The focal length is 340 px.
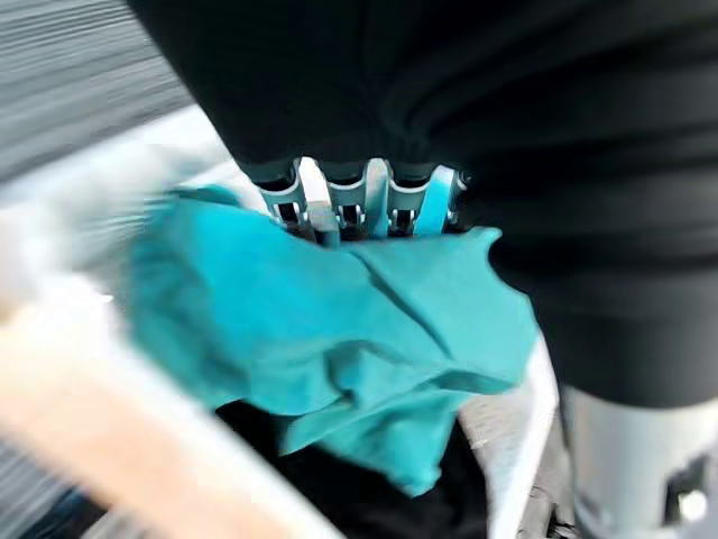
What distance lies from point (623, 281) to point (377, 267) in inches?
3.34

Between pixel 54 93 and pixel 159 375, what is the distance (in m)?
0.167

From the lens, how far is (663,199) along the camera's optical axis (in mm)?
62

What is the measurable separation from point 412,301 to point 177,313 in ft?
0.358

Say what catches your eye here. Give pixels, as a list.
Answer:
- teal cloth (336, 319)

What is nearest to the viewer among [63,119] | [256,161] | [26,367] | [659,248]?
[659,248]

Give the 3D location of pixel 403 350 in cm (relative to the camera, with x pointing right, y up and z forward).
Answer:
(1.5, -3.0, 14.5)

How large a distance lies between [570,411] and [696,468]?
0.034m

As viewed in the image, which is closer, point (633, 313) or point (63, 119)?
point (633, 313)

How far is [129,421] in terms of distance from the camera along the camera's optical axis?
0.152 m

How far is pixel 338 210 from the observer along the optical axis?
0.458 feet

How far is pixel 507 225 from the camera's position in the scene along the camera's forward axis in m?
0.079

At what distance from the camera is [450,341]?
146 millimetres

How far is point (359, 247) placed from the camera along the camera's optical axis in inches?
5.57

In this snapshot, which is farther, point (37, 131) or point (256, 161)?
point (37, 131)

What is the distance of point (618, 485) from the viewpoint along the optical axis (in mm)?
103

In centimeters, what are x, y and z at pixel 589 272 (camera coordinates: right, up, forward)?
(4.8, 0.2, 7.4)

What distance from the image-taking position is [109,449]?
0.493 feet
